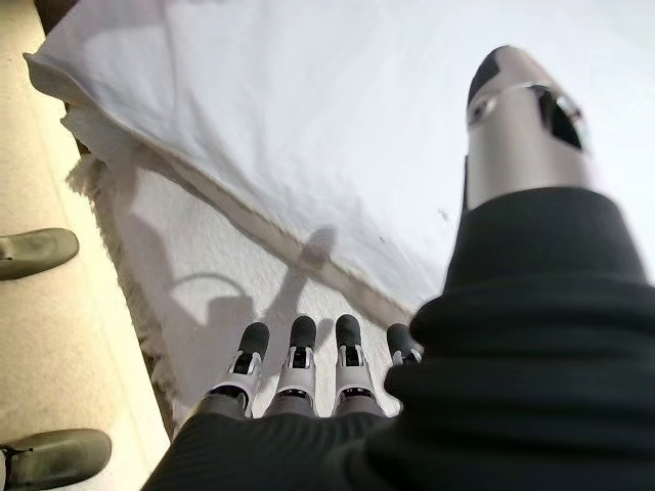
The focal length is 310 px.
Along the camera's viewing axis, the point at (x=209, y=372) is 24.3cm out.
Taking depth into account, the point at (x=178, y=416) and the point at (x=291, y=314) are 11.2cm apart.
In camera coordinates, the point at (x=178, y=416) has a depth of 23.7cm.
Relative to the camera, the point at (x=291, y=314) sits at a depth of 24.5cm.
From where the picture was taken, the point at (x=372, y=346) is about 23.1cm away.
